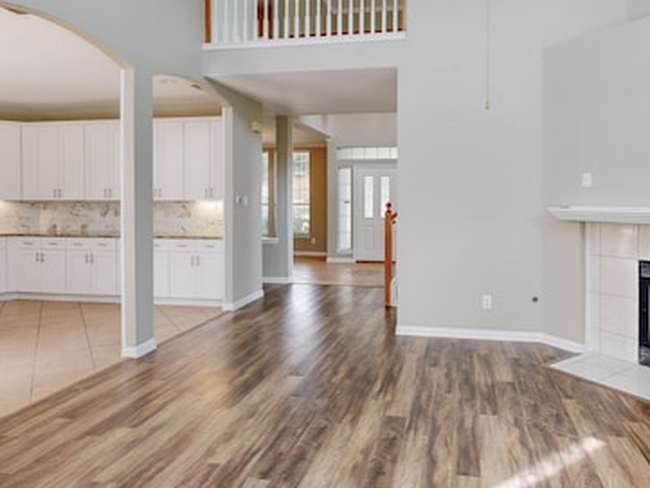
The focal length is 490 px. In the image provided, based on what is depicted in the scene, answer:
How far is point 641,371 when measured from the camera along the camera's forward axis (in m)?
3.54

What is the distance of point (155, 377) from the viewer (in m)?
3.95

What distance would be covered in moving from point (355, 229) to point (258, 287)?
168 inches

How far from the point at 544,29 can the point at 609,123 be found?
1103 mm

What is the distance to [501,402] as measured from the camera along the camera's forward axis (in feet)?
10.4

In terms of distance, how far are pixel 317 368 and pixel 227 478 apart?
1543mm

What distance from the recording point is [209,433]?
2.98 metres

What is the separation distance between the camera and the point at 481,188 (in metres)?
4.40

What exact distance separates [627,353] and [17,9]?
16.2 feet

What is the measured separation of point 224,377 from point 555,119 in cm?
343

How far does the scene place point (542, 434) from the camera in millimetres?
2731

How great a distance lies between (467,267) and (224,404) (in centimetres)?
241

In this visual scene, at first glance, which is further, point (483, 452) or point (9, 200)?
point (9, 200)

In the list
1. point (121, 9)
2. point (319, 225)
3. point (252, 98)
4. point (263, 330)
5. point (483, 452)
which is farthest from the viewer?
point (319, 225)

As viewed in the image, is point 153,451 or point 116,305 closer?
point 153,451

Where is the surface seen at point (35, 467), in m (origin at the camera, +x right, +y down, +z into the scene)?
(-1.38, 1.07, 2.74)

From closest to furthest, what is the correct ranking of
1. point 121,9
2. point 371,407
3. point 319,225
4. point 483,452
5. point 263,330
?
point 483,452 → point 371,407 → point 121,9 → point 263,330 → point 319,225

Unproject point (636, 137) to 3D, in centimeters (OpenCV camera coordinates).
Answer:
(240, -82, 347)

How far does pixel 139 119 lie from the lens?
4250 millimetres

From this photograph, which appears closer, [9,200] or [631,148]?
[631,148]

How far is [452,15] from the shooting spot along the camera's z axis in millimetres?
4314

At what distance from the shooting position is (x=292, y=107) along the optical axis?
674 centimetres

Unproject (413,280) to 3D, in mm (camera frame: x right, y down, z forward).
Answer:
(865, 330, 4702)
